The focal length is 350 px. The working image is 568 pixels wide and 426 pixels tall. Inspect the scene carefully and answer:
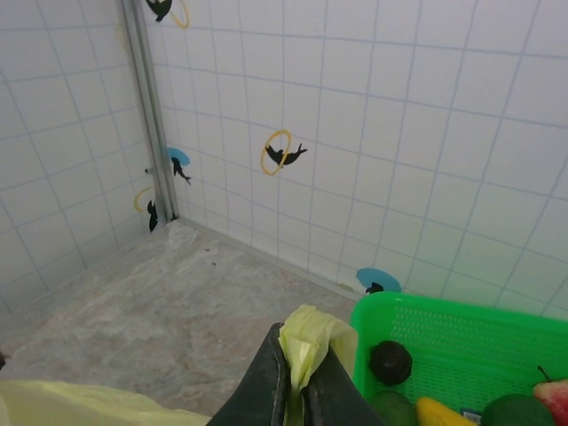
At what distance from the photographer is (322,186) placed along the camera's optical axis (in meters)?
0.643

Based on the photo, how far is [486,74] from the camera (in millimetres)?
428

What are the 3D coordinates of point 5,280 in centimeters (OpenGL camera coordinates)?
(-53.4, -12.8, -65.1)

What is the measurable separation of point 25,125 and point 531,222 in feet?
2.703

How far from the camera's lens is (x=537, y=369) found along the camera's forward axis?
1.670 feet

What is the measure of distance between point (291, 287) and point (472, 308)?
0.322 m

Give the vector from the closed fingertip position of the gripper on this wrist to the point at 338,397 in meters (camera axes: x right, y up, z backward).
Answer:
(0.007, 0.003, 0.036)

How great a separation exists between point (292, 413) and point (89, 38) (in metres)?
0.776

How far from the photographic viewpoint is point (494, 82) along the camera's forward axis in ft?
1.401

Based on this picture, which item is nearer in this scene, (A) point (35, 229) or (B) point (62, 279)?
(A) point (35, 229)

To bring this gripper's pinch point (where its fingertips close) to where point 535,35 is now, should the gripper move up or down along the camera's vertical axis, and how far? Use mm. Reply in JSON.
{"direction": "up", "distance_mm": 236}

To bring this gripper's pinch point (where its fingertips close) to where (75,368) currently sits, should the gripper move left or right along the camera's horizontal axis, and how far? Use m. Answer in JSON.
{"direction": "left", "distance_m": 0.333}

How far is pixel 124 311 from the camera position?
63.5 cm

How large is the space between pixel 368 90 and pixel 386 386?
17.25 inches

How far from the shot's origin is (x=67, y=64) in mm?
628

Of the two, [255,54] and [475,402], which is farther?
[255,54]

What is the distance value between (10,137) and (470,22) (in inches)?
28.55

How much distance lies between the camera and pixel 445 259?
570 mm

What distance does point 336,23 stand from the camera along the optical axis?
499 millimetres

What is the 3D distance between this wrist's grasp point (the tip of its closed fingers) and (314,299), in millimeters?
590

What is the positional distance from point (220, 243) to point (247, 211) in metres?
0.103

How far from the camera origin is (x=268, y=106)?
630 millimetres

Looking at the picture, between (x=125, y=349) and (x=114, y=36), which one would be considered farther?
(x=114, y=36)

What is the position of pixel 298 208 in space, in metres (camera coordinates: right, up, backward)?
(0.023, 0.011, -0.698)

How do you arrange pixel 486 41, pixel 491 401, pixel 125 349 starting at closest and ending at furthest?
pixel 486 41
pixel 491 401
pixel 125 349

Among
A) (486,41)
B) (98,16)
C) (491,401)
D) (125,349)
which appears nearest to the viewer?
(486,41)

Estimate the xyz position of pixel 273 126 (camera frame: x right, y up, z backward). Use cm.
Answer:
(-2.5, 16.1, -64.3)
